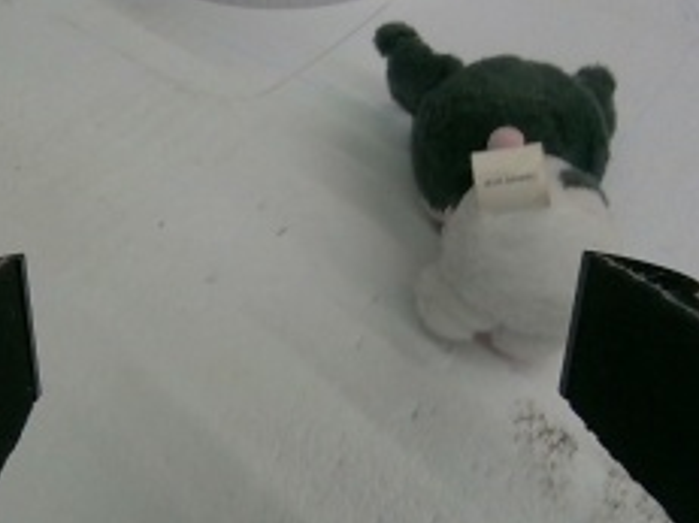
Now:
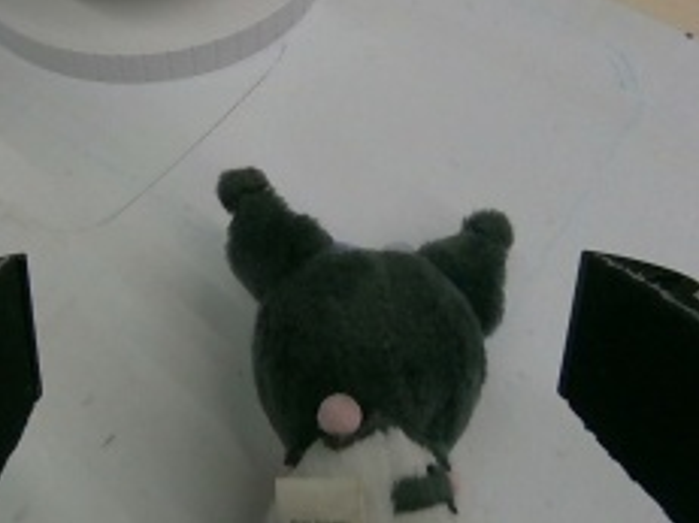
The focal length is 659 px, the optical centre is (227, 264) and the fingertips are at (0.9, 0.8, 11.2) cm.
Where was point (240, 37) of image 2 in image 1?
out of view
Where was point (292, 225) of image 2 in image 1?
[438, 59]
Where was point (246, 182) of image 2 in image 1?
[400, 29]
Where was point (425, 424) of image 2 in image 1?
[571, 155]
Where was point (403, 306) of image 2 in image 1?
[549, 79]
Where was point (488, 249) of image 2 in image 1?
[599, 86]
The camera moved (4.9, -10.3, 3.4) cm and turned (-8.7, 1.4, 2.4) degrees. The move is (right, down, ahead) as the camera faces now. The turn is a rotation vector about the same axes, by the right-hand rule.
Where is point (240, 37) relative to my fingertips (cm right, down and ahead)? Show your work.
Match in image 1: out of view, so can't triangulate
Depth by eye ≈ 27.1 cm
Right of the camera = (x - centre x) × depth / focal length = (240 - 227) × 27.1 / 659 = 0.5 cm
Down from the camera = (y - centre y) × depth / focal length = (37 - 264) × 27.1 / 659 = -9.3 cm
From the fingertips = (right, down, depth) - fingertips = (0.5, -9.3, 27.1) - (0.9, 0.8, 11.2) = (-0.4, -10.1, 15.9) cm
Is that point where the fingertips would close? no
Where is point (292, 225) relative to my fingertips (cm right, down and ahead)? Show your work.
Match in image 1: (438, 59)
Lens distortion: small
Without the rotation = (438, 59) rotated by (8.7, -1.4, -2.4) degrees = (422, -64)
Parallax in y = -64 - 225 = -289 px
Pixels from centre = -64 - 264 = -328 px
Depth = (focal length × move down - pixels from centre × move ahead) / parallax = (659 × (-10.3) - (-328) × 3.4) / (-289) = (-6787.7 - (-1115.2)) / (-289) = -5672.5 / (-289) = 19.6 cm
Right of the camera = (x - centre x) × depth / focal length = (292 - 227) × 19.6 / 659 = 1.9 cm
Down from the camera = (y - centre y) × depth / focal length = (225 - 264) × 19.6 / 659 = -1.2 cm
From the fingertips = (right, down, depth) - fingertips = (1.9, -1.2, 19.6) - (0.9, 0.8, 11.2) = (1.0, -2.0, 8.4) cm
Is that point where the fingertips would close? no
